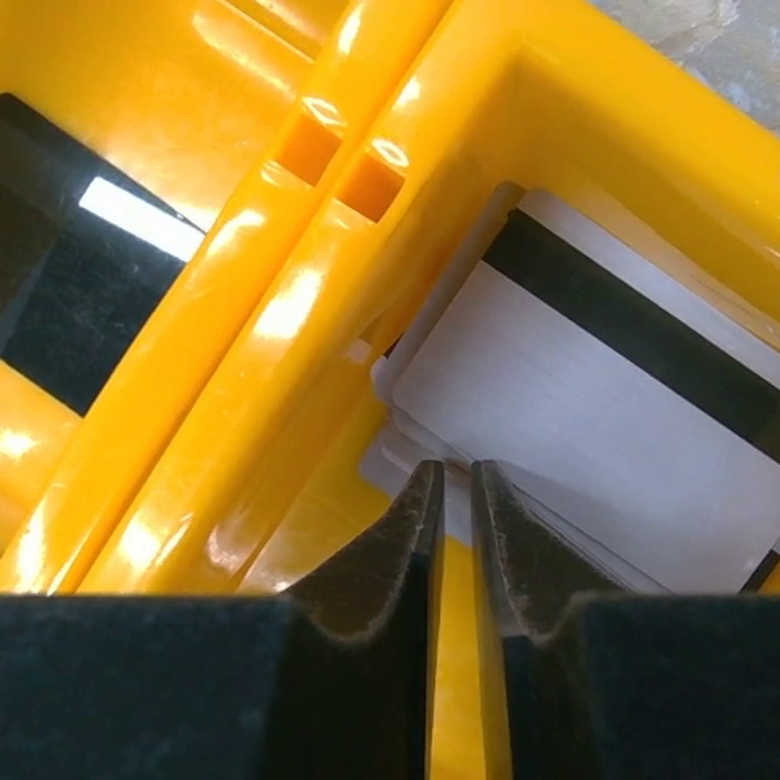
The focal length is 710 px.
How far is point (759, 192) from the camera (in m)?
0.10
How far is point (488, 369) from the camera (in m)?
0.14
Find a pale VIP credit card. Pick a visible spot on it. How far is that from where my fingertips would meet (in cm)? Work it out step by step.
Where the fingertips would meet: at (457, 474), depth ≈ 15.0 cm
Pale VIP credit card: at (569, 372), depth ≈ 14.4 cm
Forward = object depth − fingertip depth = 14.4 − 15.0 = -0.6 cm
Right of the fingertips ≈ 2.3 cm
Down from the fingertips ≈ -2.1 cm
Straight-line distance = √(forward² + right² + down²) = √((-0.6)² + 2.3² + (-2.1)²) = 3.2 cm
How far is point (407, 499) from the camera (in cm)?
11.7
